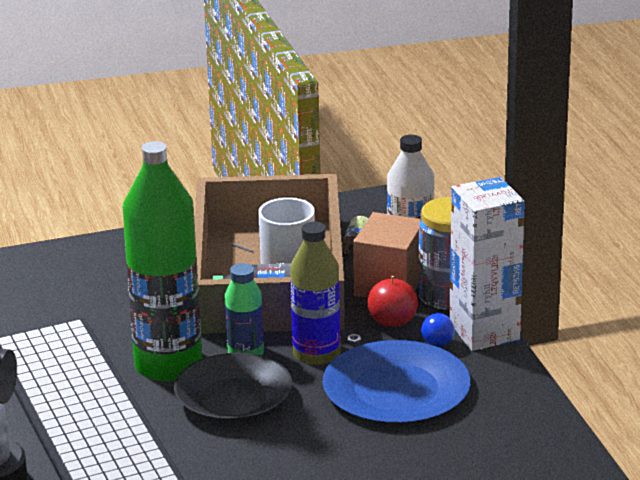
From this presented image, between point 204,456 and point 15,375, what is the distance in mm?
253

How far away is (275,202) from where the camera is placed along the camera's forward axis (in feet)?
9.175

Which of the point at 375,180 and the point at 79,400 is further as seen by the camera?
the point at 375,180

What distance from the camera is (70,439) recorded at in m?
2.439

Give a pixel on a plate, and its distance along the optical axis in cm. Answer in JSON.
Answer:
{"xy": [396, 381], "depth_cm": 255.7}

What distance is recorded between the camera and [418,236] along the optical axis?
273.4 centimetres

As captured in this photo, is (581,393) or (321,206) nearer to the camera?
(321,206)

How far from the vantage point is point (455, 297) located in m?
2.642

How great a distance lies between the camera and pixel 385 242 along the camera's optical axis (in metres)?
2.702

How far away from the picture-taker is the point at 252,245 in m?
2.870

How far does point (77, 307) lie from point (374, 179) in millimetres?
2160

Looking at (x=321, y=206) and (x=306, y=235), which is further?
(x=321, y=206)

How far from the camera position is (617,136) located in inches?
197.16

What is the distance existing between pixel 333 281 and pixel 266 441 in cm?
23.1

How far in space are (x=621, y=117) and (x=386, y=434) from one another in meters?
2.776

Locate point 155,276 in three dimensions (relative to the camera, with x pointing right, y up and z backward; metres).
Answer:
(-0.203, -0.045, -2.501)

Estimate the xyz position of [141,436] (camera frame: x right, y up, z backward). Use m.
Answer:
(-0.215, -0.237, -2.441)

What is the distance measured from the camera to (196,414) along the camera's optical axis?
8.234ft
